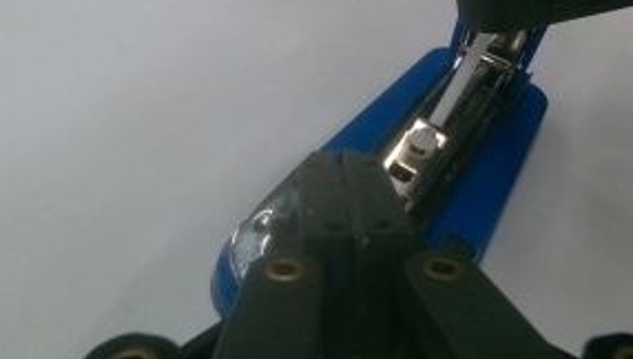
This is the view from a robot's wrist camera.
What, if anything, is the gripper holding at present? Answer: The gripper does not appear to be holding anything, as its jaws are closed together above the stapler.
depth check: the spot at (14, 80) vs the spot at (295, 40), which is farther Answer: The spot at (295, 40).
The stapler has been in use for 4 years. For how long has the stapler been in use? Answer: The stapler has been in use for 4 years.
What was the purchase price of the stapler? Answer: That cannot be determined from the photo.
What's the straight distance from the spot at (1, 198) over to the spot at (69, 313)? Answer in m. Answer: Around 0.045 metres.
Determine whether the spot at (266, 131) or the stapler at (472, 173) is closer to the camera. Answer: The stapler at (472, 173).
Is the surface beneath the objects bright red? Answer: No, the surface is a pale greyish white.
distance the spot at (14, 80) and the stapler at (472, 173)
Answer in m. Answer: Around 0.158 metres.
